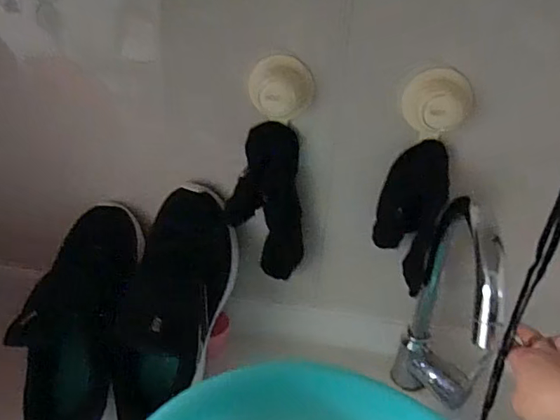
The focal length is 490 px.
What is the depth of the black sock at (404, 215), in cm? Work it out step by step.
Edges: (445, 145), (403, 277)
Physical size ≈ 15.4 cm
Apparent size = sqrt((445 - 403)^2 + (277 - 145)^2) = 139 px
Distance = focal length * physical size / apparent size = 490 * 15.4 / 139 = 54.3 cm
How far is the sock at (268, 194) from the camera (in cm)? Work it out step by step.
Edges: (267, 121), (273, 278)
Physical size ≈ 18.1 cm
Apparent size = sqrt((273 - 267)^2 + (278 - 121)^2) = 157 px
Distance = focal length * physical size / apparent size = 490 * 18.1 / 157 = 56.5 cm
